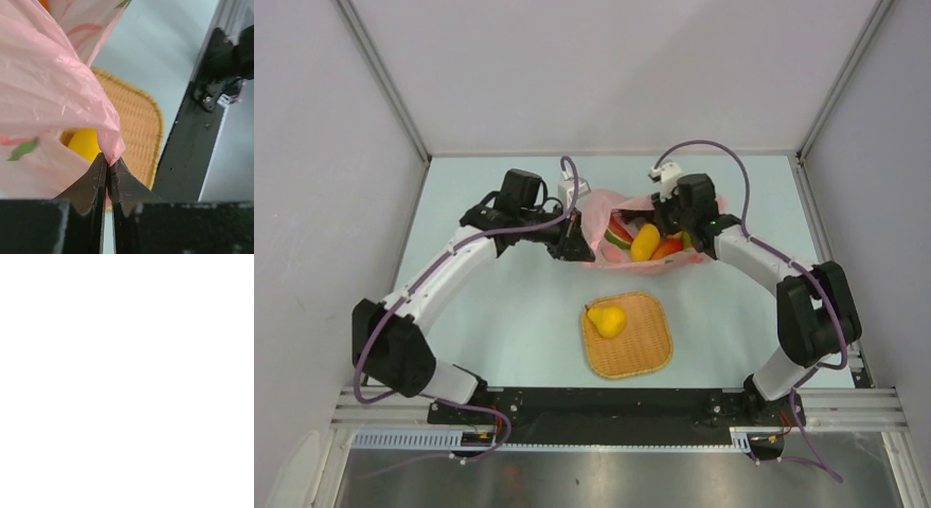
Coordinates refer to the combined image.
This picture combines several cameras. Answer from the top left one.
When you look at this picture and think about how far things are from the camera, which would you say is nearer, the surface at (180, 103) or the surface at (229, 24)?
The surface at (180, 103), it seems.

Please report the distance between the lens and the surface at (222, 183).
The depth is 0.540 meters.

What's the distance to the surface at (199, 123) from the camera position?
It's about 0.513 meters away.

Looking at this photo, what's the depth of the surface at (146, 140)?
The depth is 0.418 meters.

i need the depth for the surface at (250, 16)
About 0.663 meters from the camera.

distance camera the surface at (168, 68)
About 0.483 meters from the camera.

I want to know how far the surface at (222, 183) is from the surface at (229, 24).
0.379 meters

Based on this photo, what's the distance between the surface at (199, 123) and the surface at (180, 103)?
I'd say 0.061 meters.

